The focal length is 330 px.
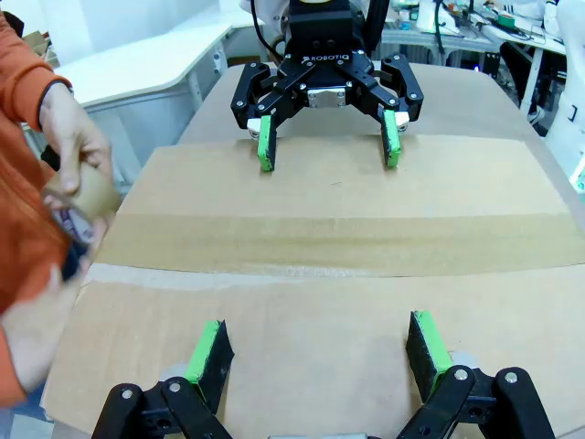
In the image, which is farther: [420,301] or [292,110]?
[292,110]

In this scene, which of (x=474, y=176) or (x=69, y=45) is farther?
(x=69, y=45)

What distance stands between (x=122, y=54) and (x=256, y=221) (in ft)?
4.046

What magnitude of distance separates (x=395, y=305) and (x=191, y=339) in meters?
0.099

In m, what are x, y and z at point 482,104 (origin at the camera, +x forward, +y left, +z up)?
(0.510, -0.345, 0.218)

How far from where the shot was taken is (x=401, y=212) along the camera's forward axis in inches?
7.74

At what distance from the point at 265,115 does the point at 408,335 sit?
7.25 inches

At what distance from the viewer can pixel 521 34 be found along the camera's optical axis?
4.134 ft

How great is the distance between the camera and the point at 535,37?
4.027ft

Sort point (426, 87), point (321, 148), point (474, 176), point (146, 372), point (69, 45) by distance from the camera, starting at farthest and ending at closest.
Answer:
point (69, 45) > point (426, 87) > point (321, 148) > point (474, 176) > point (146, 372)

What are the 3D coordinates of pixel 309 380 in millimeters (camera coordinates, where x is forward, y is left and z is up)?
(129, -7, -66)

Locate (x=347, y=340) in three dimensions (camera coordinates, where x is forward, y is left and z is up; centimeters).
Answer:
(14.1, -2.5, -5.2)

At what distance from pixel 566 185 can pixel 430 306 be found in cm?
39.6

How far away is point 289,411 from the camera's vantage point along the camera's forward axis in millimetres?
121

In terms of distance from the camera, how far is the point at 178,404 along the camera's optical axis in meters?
0.084

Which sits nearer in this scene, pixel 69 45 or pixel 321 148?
pixel 321 148

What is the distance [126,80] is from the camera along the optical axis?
789 mm

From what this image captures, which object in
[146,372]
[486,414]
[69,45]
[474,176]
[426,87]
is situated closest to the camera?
[486,414]

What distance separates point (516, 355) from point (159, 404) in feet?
0.496

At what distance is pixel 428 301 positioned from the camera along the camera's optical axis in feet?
0.494

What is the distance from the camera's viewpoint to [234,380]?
132 millimetres

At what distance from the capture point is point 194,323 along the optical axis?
0.502 ft
